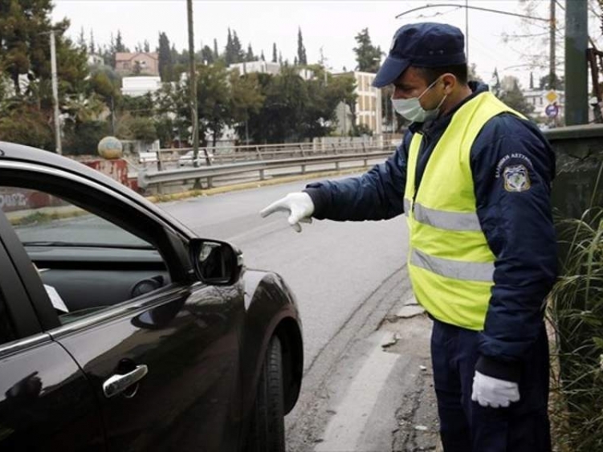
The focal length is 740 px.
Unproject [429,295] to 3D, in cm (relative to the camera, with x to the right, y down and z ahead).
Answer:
(45, 24, 262)

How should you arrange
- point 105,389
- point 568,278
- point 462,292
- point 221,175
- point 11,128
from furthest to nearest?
point 11,128
point 221,175
point 568,278
point 462,292
point 105,389

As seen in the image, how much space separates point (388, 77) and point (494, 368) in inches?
41.4

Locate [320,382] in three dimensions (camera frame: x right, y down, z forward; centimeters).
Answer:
(13, 105, 496)

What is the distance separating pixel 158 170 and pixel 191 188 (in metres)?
2.27

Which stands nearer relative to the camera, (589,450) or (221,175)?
(589,450)

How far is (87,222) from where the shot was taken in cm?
285

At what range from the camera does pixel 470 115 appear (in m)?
2.45

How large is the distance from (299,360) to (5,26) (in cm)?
4298

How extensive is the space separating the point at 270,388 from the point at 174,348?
86 centimetres

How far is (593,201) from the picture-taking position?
3.51 meters

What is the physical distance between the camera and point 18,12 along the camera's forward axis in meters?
41.5

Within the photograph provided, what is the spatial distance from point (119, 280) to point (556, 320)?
6.40 feet

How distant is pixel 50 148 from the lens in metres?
41.4

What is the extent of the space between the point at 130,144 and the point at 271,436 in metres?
55.5

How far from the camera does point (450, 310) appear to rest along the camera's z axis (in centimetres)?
254

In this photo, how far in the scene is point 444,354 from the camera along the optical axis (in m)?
2.65

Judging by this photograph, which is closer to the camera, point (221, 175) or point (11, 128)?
point (221, 175)

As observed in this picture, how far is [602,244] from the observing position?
10.3ft

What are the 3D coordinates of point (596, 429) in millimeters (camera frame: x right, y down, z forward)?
(1234, 855, 3140)

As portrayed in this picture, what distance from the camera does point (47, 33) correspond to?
42.0m

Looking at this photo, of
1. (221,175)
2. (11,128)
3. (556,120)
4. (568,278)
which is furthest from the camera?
(11,128)

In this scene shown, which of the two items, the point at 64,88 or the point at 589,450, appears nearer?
the point at 589,450
